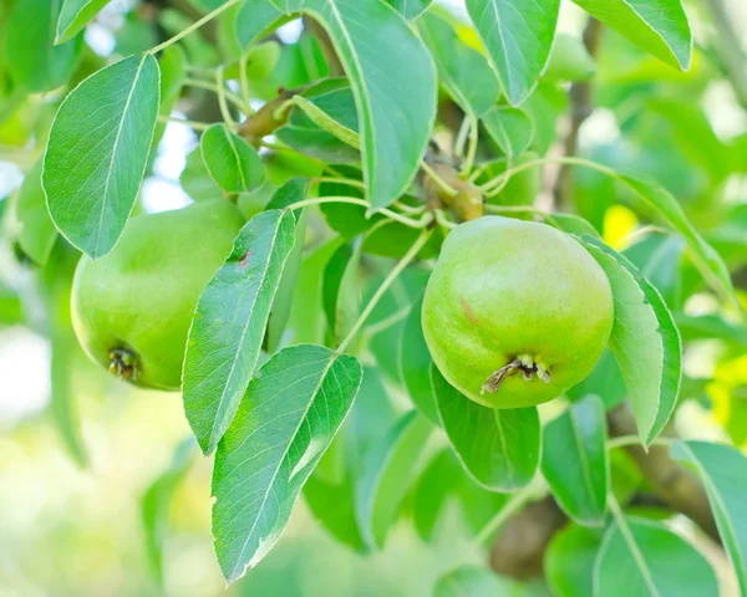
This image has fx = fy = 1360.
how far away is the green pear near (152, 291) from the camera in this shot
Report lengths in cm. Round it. about 42 centimeters
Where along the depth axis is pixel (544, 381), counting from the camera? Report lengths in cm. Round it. about 39 centimeters
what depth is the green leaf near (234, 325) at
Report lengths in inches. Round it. about 15 inches
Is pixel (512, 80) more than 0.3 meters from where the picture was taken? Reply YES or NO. YES
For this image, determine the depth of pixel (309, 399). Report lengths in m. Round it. about 0.40 meters
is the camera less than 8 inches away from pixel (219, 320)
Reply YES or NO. NO
